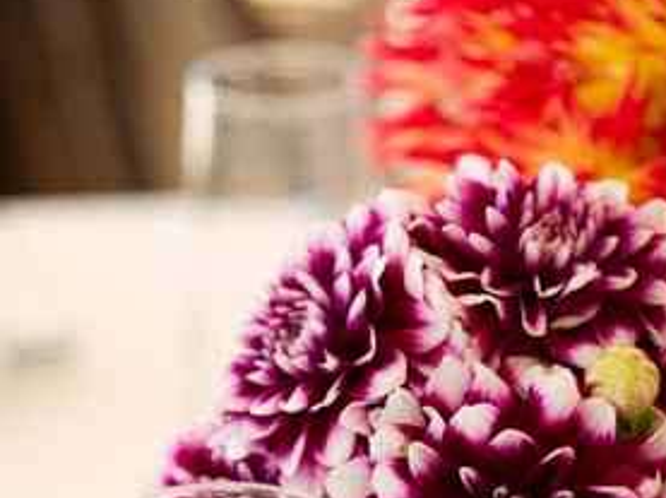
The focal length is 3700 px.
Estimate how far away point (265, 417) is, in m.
1.013
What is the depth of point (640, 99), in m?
1.163
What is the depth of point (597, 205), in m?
1.032
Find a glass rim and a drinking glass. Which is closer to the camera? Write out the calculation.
Glass rim: at (195, 491), depth ≈ 95.8 cm
Drinking glass: at (260, 176), depth ≈ 148.3 cm
Comparison: 95.8 < 148.3
Closer: glass rim
